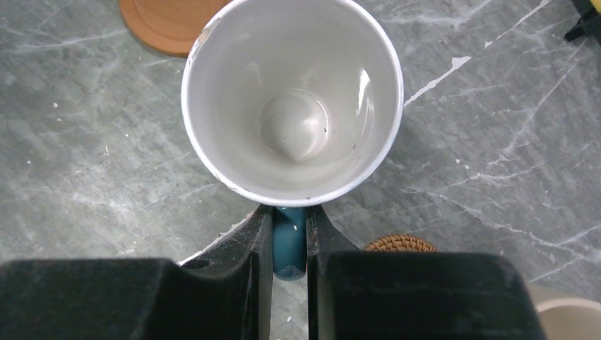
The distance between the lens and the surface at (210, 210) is 237 mm.
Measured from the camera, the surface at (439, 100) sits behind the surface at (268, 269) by 164 mm.
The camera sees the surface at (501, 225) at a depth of 279 mm.
